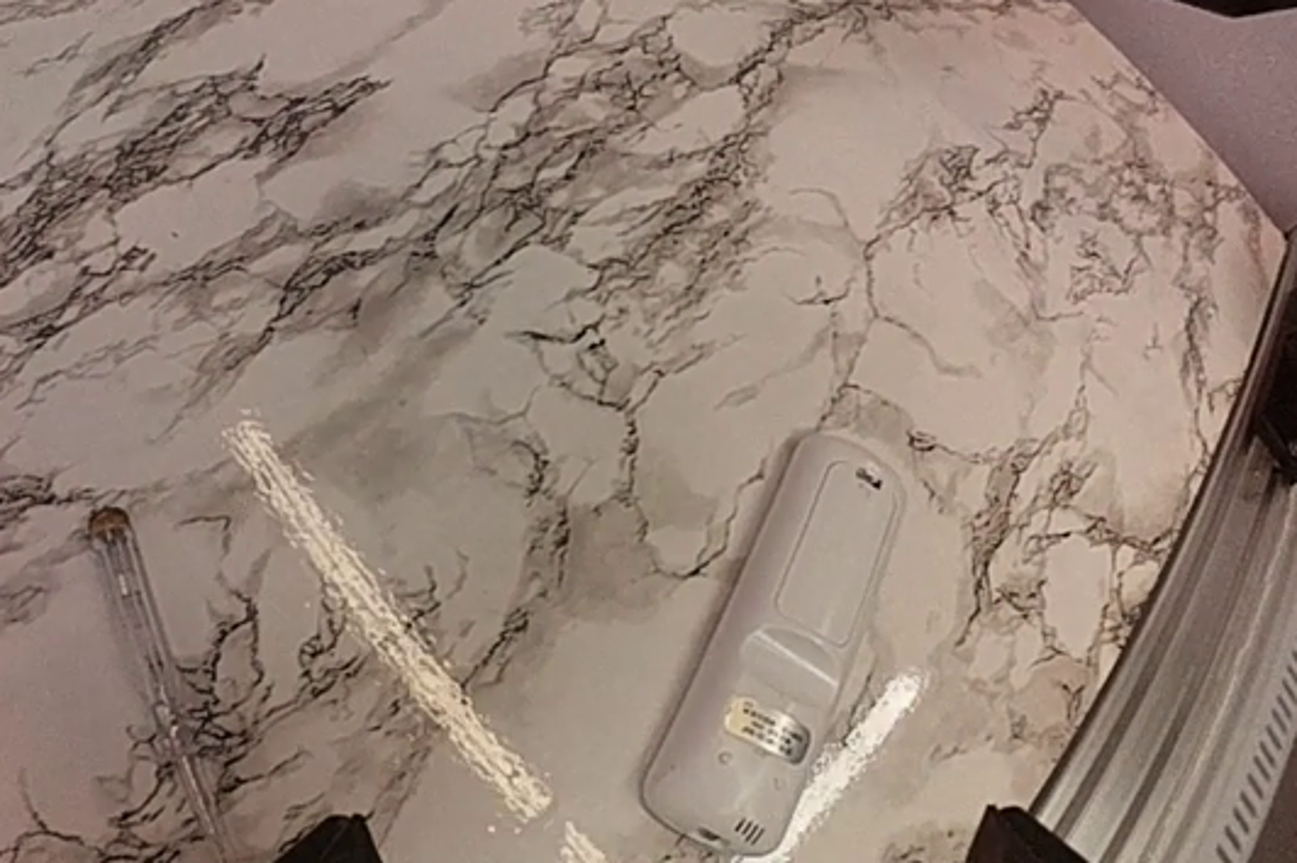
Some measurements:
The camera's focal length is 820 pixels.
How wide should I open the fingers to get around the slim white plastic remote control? ~4.3 centimetres
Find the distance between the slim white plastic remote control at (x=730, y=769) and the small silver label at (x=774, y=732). ~1.7 centimetres
